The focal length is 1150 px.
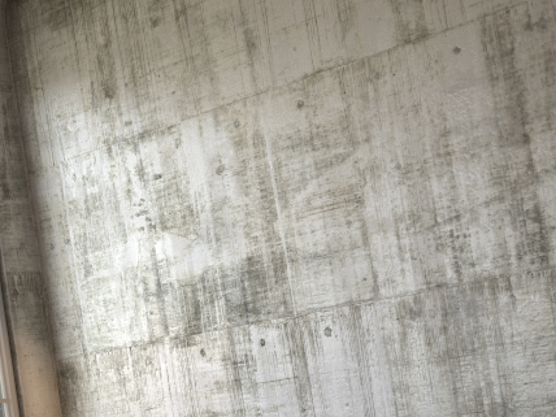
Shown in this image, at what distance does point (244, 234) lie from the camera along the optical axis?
8.71 metres

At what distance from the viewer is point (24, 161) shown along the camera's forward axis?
33.4 ft

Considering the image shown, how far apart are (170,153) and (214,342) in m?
1.53

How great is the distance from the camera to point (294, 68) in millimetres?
8480

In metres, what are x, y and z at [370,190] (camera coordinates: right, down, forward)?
(0.64, -0.12, 8.06)

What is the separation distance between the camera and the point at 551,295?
7232 mm

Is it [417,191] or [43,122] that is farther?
[43,122]

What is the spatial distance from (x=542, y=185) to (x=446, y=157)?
709 mm

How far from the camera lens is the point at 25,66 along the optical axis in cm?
1021

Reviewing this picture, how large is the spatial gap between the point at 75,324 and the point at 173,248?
129cm

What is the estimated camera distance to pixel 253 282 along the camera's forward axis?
864cm

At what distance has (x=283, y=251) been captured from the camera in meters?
8.49

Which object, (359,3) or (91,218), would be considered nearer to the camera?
(359,3)

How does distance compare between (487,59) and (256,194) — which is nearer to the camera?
(487,59)

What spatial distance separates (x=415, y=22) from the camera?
25.9 feet

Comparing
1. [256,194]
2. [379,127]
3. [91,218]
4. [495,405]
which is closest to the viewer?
[495,405]

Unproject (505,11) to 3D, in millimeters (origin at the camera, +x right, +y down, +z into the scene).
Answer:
(1439, -1233, 7498)

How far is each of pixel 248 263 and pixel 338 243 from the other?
822 mm

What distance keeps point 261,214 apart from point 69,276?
6.99 feet

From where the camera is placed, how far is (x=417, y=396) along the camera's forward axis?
7776 millimetres

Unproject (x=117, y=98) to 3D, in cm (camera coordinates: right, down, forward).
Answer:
(-130, -89, 953)

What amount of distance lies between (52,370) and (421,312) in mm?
3694

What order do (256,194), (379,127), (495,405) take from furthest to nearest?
(256,194) > (379,127) > (495,405)
